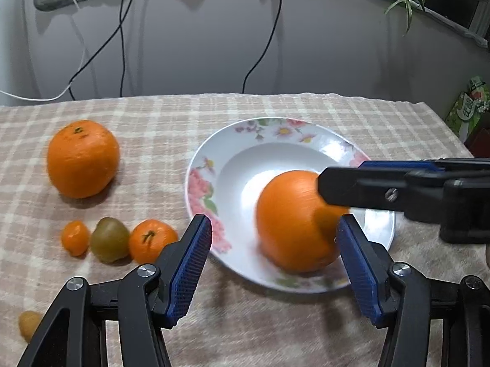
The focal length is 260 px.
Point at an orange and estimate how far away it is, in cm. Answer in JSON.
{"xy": [297, 225], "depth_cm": 14.6}
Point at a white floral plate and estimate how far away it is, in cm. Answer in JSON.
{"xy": [229, 171], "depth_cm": 23.1}
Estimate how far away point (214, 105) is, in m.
0.331
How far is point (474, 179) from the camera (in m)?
0.062
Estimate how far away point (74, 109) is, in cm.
26.7
